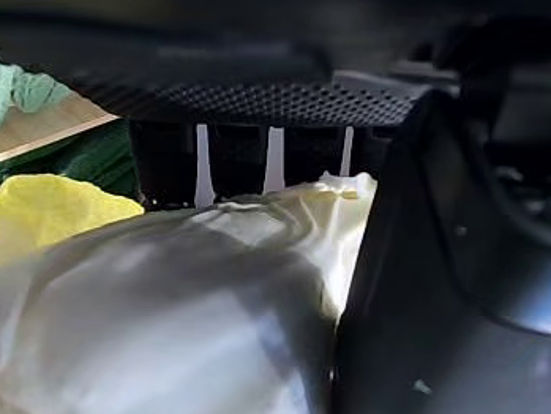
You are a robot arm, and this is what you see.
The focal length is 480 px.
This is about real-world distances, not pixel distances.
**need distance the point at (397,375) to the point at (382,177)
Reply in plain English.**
Close to 2.6 centimeters.

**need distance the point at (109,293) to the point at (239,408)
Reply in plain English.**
Close to 2.5 centimeters.

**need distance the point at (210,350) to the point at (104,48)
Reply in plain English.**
Close to 4.1 centimeters.

